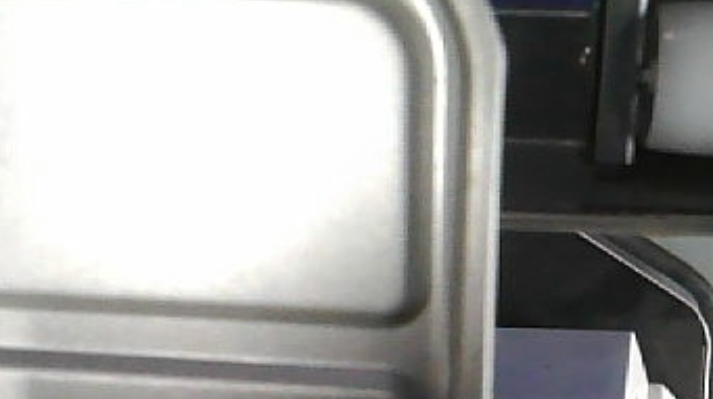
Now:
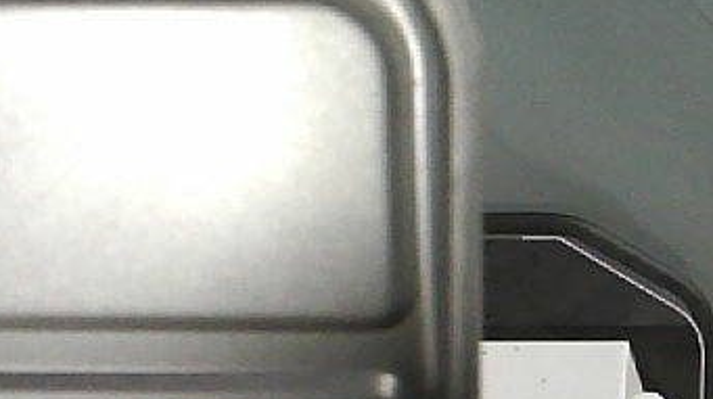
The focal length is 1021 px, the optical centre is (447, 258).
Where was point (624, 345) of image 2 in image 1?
[630, 335]
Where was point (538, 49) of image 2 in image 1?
hidden
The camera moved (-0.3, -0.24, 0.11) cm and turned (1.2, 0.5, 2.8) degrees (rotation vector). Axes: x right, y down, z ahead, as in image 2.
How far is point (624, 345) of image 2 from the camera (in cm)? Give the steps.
Same point in image 1: (630, 335)
Lens distortion: small
With the camera's turn undone = (630, 335) rotated by (-1.2, -0.5, -2.8) degrees = (625, 348)
Shift in y = 348 - 345 = 3 px, too small to triangulate
Depth by eye ≈ 90.3 cm
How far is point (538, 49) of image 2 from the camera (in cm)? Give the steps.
Same point in image 1: hidden, so can't triangulate
Depth by eye ≈ 95.9 cm
